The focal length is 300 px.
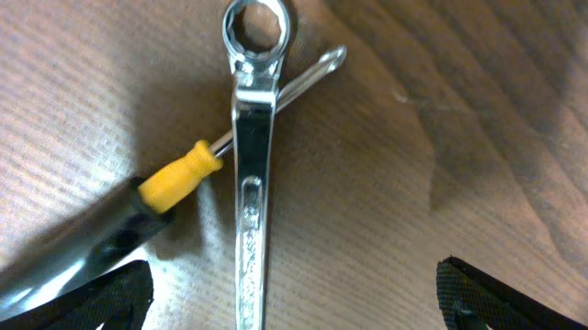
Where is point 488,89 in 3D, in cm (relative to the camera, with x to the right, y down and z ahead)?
(6.8, -2.7, 10.5)

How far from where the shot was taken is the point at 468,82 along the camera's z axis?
0.339 feet

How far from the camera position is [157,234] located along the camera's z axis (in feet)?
0.355

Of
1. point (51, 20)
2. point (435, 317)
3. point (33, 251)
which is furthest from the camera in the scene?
point (435, 317)

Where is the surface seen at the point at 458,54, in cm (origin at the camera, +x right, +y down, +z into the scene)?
(5.5, -3.8, 10.0)

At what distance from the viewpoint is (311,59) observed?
0.096m

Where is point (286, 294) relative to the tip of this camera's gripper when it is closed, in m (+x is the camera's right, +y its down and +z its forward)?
(-0.003, 0.019, 0.027)

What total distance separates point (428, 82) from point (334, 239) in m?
0.067

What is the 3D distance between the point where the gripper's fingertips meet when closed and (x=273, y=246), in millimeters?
21

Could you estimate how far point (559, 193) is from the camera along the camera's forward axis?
4.75 inches

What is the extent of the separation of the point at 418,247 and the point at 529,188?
0.050 m

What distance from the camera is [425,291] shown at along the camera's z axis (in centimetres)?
12.9

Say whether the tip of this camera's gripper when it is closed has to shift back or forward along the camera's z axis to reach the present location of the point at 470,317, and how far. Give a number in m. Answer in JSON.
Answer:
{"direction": "back", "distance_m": 0.017}

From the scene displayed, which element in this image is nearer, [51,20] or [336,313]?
[51,20]

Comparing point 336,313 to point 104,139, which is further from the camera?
point 336,313

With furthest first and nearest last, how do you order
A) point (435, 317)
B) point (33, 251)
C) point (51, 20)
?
1. point (435, 317)
2. point (33, 251)
3. point (51, 20)

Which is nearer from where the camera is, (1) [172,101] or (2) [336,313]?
(1) [172,101]

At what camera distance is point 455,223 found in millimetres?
120

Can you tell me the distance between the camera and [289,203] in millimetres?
110

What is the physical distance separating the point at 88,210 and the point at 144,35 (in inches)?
2.48

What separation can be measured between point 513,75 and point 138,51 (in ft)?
0.412

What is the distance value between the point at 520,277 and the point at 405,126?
0.092 m

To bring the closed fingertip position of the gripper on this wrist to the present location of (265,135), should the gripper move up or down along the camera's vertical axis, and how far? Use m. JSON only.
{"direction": "up", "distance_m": 0.043}

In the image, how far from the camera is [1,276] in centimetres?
10.7

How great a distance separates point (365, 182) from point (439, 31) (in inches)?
2.23

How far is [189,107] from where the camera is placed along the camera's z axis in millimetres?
96

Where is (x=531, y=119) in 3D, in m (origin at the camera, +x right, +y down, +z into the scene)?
(0.087, -0.017, 0.110)
